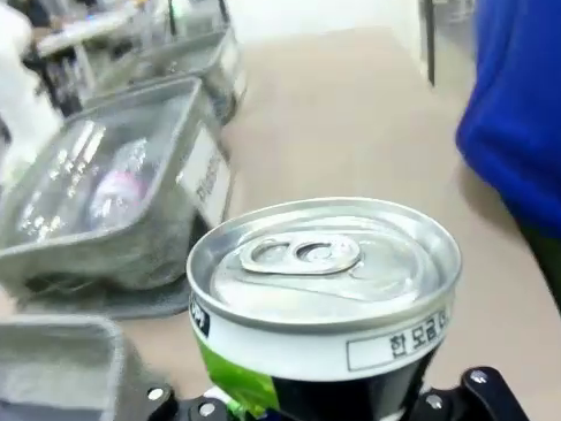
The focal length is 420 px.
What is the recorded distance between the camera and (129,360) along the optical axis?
0.775 ft

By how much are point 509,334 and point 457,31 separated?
361.1 centimetres

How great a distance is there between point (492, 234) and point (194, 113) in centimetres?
33.2

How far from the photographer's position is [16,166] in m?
0.837

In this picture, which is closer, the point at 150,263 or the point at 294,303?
the point at 294,303

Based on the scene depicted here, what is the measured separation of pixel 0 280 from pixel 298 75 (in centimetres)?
57.3

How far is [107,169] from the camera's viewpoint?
0.479m

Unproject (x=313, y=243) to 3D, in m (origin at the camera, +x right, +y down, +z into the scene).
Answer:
(0.009, 0.009, 0.113)

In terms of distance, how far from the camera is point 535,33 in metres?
0.265

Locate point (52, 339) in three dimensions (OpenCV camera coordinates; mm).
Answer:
(-179, 97, 282)

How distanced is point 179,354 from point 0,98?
73.7 centimetres

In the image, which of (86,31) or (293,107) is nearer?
(293,107)

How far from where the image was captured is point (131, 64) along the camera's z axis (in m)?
0.789

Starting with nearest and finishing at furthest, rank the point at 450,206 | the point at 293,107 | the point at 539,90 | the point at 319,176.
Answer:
the point at 539,90 → the point at 450,206 → the point at 319,176 → the point at 293,107

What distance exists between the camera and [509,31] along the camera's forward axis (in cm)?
29.3

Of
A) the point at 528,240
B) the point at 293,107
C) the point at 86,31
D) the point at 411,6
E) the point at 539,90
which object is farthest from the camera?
the point at 86,31

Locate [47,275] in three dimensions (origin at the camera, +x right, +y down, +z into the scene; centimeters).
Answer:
(-21.2, 5.5, 33.7)

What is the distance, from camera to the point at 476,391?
0.097 metres

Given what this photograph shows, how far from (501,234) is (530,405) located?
0.177 meters

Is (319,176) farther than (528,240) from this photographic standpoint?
Yes

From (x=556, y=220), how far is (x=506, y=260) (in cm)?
6.1

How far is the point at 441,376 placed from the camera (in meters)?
0.272

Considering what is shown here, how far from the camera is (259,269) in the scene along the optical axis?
105mm
